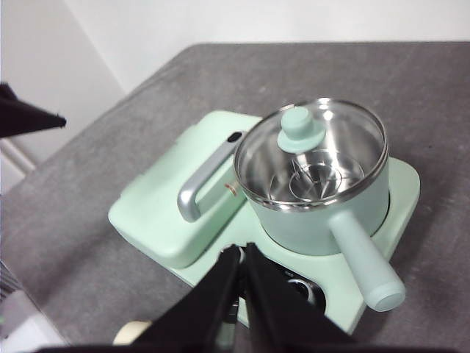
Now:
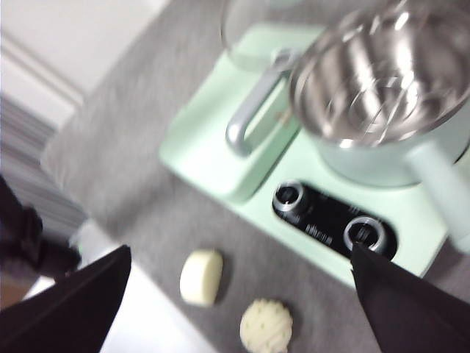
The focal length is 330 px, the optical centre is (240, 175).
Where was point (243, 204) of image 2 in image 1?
[187, 267]
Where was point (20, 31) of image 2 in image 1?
out of view
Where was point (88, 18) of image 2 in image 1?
[59, 94]
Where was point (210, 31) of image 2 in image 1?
[175, 115]
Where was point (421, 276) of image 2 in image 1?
[348, 338]
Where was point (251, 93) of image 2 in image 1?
[205, 163]
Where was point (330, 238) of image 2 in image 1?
hidden
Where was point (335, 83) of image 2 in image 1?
[278, 162]
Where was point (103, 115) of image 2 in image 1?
[56, 179]
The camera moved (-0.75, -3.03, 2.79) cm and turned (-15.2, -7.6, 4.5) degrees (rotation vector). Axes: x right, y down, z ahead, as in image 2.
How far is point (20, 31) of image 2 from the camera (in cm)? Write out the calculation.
Same point in image 1: out of view, so can't triangulate
Depth ≈ 124.5 cm
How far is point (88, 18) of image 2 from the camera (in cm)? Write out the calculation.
Same point in image 1: (59, 94)
Lens distortion: small
Without the rotation = (59, 94) rotated by (15.2, 7.6, -4.5) degrees = (89, 15)
Parallax in y = 15 - 18 = -3 px, too small to triangulate
Depth ≈ 138.1 cm
